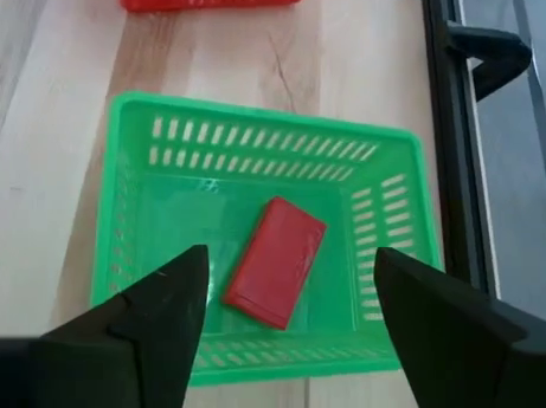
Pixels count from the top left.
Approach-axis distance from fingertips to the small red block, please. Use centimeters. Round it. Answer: 8
